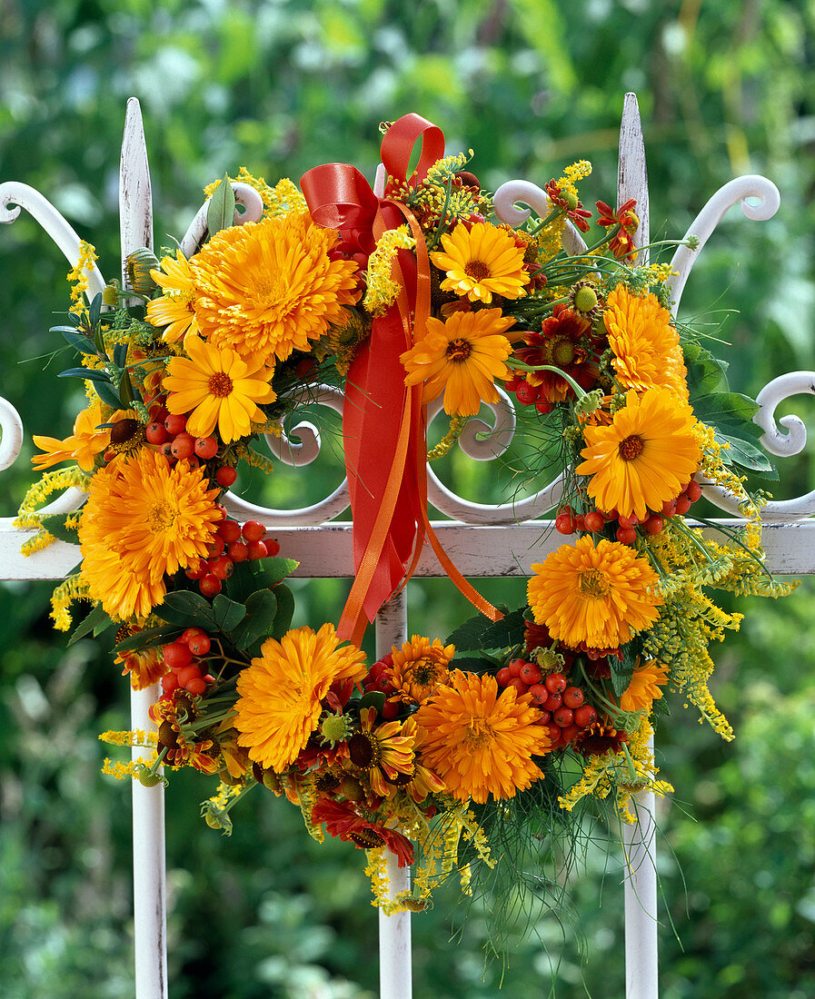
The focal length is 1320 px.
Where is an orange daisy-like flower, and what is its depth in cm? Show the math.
Pixel: (143, 529)
Edges: (105, 611), (179, 461)
Span in pixels = sqrt((179 - 105)^2 + (611 - 461)^2) = 167 px
True span ≈ 7.5 cm
Distance = focal length * true span / span in pixels = 1320 * 7.5 / 167 = 59.3 cm
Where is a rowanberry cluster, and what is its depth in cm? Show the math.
Pixel: (628, 522)
Edges: (556, 529), (701, 495)
Span in pixels = sqrt((701 - 556)^2 + (529 - 495)^2) = 149 px
True span ≈ 6.7 cm
Distance = focal length * true span / span in pixels = 1320 * 6.7 / 149 = 59.4 cm
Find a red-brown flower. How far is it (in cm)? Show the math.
Pixel: (360, 829)
Edges: (313, 807), (413, 855)
Span in pixels = sqrt((413 - 313)^2 + (855 - 807)^2) = 111 px
True span ≈ 4.9 cm
Distance = focal length * true span / span in pixels = 1320 * 4.9 / 111 = 58.3 cm
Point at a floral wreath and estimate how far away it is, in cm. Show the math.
Pixel: (389, 361)
Edges: (209, 192), (623, 816)
Span in pixels = sqrt((623 - 209)^2 + (816 - 192)^2) = 749 px
True span ≈ 33.9 cm
Distance = focal length * true span / span in pixels = 1320 * 33.9 / 749 = 59.7 cm
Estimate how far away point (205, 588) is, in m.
0.605
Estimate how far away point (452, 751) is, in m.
0.589
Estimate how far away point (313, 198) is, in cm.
60.7
